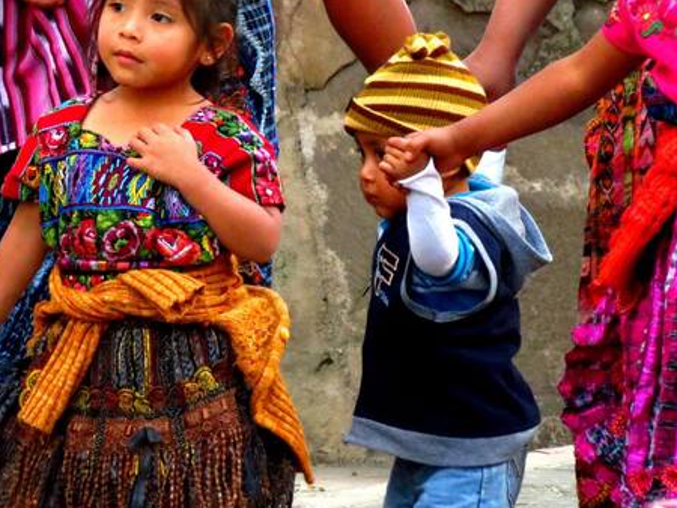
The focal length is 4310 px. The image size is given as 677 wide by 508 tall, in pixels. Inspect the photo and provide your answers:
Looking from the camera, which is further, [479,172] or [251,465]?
[479,172]

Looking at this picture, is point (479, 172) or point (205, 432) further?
point (479, 172)

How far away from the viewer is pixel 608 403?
7.33 meters

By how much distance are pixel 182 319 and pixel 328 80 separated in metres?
8.41

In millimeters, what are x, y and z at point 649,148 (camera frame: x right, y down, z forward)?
(519, -177, 7218)

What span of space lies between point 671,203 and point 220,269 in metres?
0.76

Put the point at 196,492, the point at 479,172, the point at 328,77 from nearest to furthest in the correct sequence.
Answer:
the point at 196,492 < the point at 479,172 < the point at 328,77

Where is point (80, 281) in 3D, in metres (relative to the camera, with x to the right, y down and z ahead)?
(-0.42, 0.05, 6.99)

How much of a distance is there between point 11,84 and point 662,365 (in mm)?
1568

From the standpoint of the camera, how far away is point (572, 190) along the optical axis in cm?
1544

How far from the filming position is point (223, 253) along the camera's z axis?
697 cm

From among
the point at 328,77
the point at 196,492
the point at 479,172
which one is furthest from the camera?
the point at 328,77

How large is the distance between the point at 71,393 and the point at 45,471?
13cm

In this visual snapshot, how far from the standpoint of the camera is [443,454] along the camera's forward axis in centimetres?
779

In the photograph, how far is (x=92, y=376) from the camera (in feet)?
22.7

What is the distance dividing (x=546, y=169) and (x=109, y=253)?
860 cm

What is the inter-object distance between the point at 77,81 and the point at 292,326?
7274 mm

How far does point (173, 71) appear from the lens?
7.02 m

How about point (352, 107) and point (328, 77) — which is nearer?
point (352, 107)

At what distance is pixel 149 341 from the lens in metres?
6.87

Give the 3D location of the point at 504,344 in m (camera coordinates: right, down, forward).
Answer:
(0.31, 0.17, 8.03)

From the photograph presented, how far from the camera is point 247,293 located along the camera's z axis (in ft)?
23.4

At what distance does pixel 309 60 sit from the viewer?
1518cm
